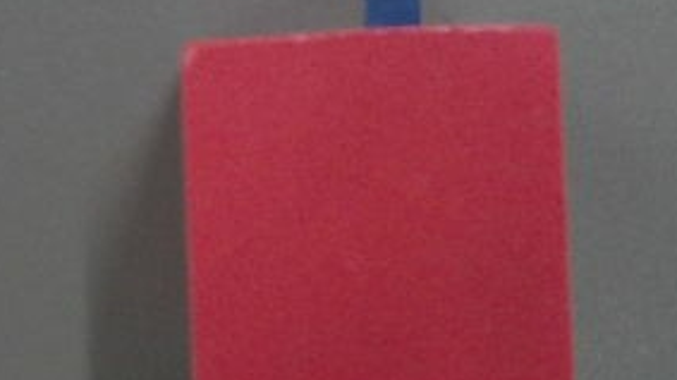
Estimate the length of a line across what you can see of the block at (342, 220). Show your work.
Real size ≈ 5.0 cm
Edges: (186, 228), (566, 211)
Apparent size = √((566 - 186)² + (228 - 211)²) = 380 px
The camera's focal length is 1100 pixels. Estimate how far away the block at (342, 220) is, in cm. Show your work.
Depth = focal length · real size / apparent size = 1100 · 5.0 / 380 = 14.5 cm
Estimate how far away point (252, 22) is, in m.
0.196
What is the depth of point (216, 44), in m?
0.146
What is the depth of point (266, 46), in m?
0.146
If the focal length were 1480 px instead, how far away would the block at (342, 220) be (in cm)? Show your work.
Depth = focal length · real size / apparent size = 1480 · 5.0 / 380 = 19.5 cm
